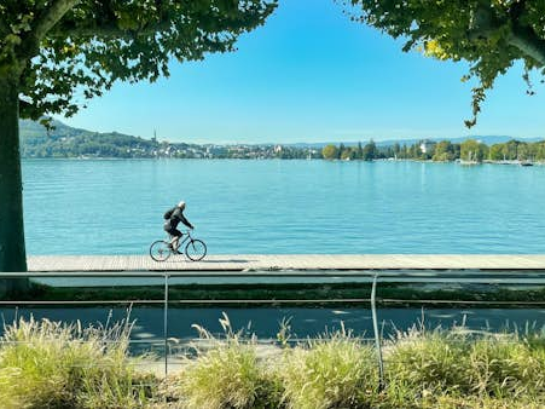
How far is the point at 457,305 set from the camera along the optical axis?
1217 cm

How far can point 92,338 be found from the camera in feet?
20.3

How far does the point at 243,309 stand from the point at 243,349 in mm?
5527

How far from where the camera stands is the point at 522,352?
6319 mm

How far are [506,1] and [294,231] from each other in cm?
4575

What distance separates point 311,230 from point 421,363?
5399 cm

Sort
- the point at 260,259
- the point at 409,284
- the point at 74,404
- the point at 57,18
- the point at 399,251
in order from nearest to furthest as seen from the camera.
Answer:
1. the point at 74,404
2. the point at 57,18
3. the point at 409,284
4. the point at 260,259
5. the point at 399,251

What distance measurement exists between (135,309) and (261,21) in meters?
7.06

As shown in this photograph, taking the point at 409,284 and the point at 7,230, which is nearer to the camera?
the point at 7,230

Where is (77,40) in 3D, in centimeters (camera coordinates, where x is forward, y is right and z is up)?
(1486, -442, 372)

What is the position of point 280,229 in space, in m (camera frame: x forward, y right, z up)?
(60.09, 0.76, -2.25)

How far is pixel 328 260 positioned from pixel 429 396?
1325 centimetres

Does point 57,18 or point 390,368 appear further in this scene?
point 57,18

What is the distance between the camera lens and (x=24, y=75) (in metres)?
12.7

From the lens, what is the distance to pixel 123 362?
6.07 metres

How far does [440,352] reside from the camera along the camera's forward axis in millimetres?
6209

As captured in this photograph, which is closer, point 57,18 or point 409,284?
point 57,18

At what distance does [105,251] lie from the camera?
150 feet

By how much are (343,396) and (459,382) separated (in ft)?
3.85

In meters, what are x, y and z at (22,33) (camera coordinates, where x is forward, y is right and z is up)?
(11.99, -4.60, 3.15)

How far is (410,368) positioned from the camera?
242 inches

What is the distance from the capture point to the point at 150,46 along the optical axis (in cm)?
1457

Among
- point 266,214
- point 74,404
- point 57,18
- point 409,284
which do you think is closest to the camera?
point 74,404
